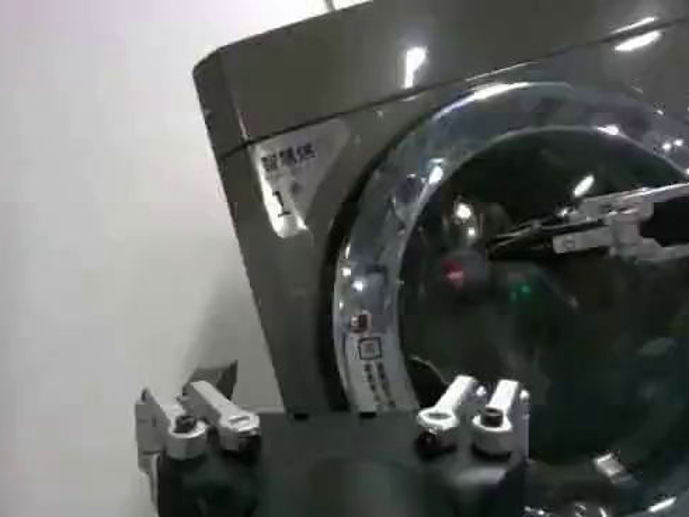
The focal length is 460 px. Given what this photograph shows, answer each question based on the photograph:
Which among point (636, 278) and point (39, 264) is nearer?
point (636, 278)

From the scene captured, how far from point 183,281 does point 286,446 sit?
1173 millimetres

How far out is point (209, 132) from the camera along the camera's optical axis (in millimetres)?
598

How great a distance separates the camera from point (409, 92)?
1.928ft

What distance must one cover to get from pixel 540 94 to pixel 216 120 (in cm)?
40.8

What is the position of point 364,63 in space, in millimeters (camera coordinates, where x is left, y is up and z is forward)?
(-23, 246, 589)

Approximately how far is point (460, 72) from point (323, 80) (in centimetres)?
17.4

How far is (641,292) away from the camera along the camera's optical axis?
1.990ft

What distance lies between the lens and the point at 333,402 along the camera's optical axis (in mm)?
561

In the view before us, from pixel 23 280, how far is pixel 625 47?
55.38 inches

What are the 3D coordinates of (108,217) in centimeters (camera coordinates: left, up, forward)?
(66.3, 11.6, 124.2)

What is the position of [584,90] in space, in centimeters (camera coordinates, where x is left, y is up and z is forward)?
(-29.8, 21.0, 60.5)

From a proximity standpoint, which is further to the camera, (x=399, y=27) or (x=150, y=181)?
(x=150, y=181)

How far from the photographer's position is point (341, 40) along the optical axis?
59.2 cm

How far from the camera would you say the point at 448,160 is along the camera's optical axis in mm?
568

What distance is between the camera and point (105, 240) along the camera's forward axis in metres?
1.230

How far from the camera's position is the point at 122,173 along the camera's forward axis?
4.152ft

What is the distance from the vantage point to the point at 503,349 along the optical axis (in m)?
0.612

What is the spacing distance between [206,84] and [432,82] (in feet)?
0.956

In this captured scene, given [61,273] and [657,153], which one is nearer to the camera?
[657,153]

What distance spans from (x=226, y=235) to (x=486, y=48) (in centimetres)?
85.6
